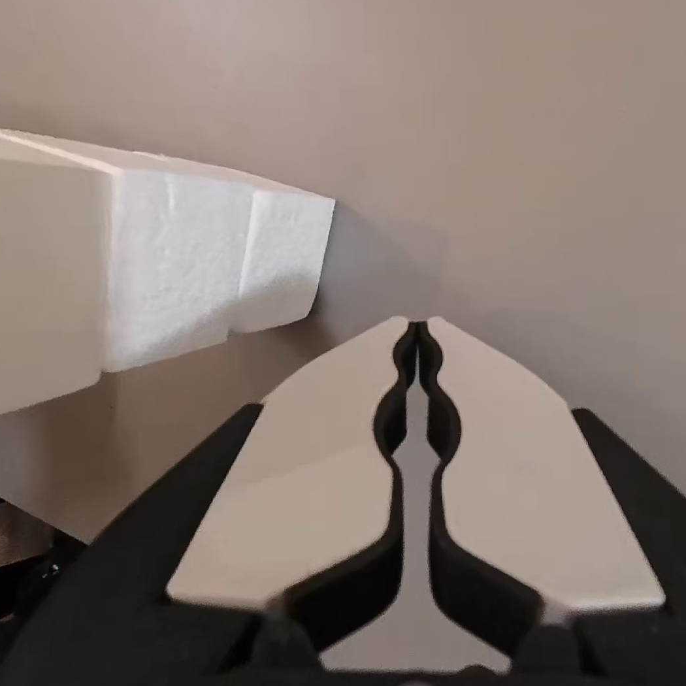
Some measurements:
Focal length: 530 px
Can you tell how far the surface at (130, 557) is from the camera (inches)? 2.9
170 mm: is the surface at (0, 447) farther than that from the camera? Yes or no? Yes
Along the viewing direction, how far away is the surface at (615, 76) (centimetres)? 15.5
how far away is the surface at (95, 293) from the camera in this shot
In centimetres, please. 12.5
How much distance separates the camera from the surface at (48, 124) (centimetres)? 26.3
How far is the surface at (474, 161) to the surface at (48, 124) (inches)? 7.8
